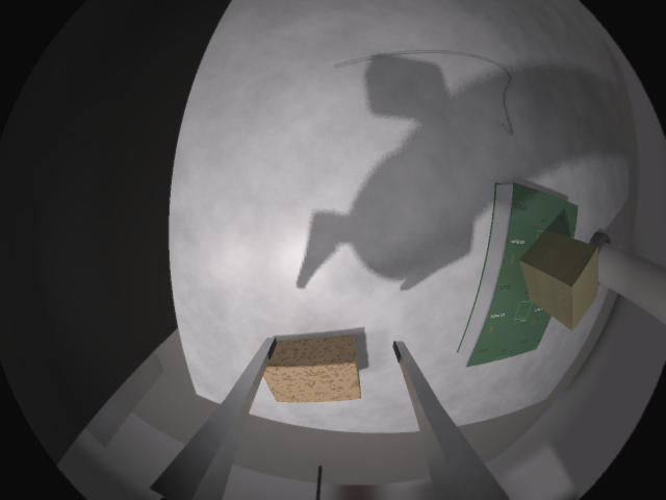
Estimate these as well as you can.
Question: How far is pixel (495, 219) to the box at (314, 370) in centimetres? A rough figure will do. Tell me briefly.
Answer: It's about 21 cm.

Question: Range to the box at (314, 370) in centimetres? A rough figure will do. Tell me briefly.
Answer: The depth is 16 cm.

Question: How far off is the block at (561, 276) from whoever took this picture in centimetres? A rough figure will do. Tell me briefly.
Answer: 10 cm, roughly.

